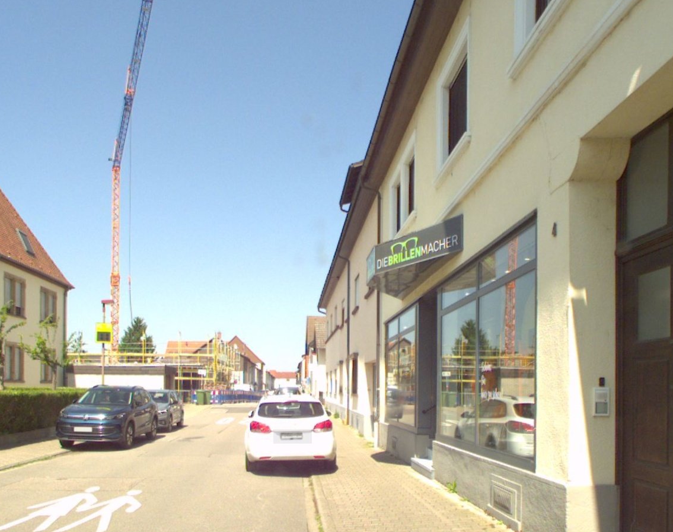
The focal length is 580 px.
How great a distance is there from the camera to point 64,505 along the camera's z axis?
687 centimetres

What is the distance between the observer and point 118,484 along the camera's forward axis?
8.46 meters

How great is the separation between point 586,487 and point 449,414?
454 cm

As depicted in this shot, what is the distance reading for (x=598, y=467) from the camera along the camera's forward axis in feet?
16.5

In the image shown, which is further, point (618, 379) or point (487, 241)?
point (487, 241)

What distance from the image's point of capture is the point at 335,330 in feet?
102

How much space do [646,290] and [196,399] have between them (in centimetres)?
3853

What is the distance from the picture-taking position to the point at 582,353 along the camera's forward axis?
17.1 feet

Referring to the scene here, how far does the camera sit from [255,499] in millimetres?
7837

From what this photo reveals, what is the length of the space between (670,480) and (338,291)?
25.7 metres

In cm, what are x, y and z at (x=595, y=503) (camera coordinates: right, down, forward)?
(224, 203, 491)

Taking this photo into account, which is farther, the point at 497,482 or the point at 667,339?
the point at 497,482

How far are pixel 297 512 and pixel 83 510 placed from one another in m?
2.78

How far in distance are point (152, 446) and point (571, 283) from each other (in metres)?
12.6

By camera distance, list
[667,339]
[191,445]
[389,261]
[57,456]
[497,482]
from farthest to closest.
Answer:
[191,445] → [57,456] → [389,261] → [497,482] → [667,339]

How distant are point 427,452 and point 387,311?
4.71 m

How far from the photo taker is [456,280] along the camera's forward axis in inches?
376

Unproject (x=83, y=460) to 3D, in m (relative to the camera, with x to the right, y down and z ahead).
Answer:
(-5.55, 4.14, 11.57)

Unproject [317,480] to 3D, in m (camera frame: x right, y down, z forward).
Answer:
(-0.33, 3.69, 9.60)

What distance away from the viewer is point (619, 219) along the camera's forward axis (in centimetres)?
539

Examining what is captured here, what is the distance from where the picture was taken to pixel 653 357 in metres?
4.72

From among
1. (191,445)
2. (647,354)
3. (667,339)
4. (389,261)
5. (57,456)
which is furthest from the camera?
(191,445)
